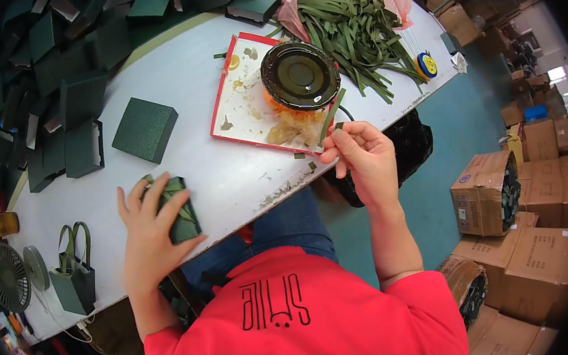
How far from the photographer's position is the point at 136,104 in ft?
0.868

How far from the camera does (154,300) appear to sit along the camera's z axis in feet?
0.719

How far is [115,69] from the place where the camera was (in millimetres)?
273

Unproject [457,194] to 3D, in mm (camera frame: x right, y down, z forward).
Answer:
(1340, 131, 1191)

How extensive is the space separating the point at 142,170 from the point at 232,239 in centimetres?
28.6

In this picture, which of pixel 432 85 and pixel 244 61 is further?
pixel 432 85

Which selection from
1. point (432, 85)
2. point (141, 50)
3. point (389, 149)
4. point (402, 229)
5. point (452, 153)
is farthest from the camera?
point (452, 153)

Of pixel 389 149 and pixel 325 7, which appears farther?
pixel 325 7

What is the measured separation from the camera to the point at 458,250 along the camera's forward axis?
45.74 inches

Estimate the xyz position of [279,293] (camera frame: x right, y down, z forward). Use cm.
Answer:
(-0.5, 15.1, 24.3)

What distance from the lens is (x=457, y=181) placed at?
48.24 inches

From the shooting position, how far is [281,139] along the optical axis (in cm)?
32.4

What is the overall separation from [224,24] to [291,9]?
14.0 centimetres

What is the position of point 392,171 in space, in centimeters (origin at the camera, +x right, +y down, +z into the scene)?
(13.6, -0.7, 23.8)

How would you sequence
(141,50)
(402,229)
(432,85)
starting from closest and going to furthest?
1. (402,229)
2. (141,50)
3. (432,85)

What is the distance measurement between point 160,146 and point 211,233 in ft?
0.530

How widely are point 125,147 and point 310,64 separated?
0.319 metres

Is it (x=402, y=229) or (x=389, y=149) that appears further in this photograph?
(x=402, y=229)

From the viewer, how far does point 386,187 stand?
23.7 cm

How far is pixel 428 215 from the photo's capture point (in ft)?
3.928

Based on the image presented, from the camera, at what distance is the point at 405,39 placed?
0.420 meters

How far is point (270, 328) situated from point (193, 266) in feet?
1.042

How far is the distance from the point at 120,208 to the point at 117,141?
113 millimetres
